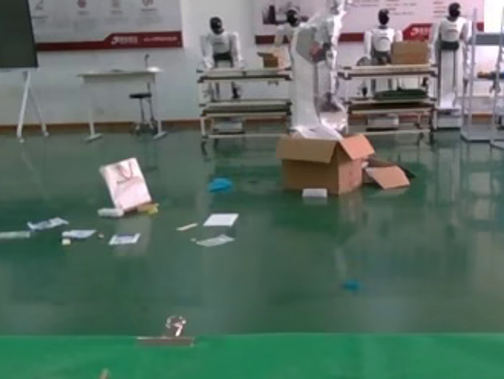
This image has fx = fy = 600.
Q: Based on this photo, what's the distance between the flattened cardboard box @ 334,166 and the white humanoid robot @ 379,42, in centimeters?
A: Somewhere around 293.9 centimetres.
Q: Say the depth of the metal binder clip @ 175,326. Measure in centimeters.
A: Roughly 79.9 centimetres from the viewpoint.
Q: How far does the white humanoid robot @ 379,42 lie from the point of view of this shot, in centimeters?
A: I'd say 659.7 centimetres.
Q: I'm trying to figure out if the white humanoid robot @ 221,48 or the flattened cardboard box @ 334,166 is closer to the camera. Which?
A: The flattened cardboard box is closer to the camera.
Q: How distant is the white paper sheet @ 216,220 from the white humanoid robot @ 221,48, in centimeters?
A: Around 325.7 centimetres, point to point.
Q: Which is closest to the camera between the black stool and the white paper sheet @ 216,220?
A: The white paper sheet is closest.
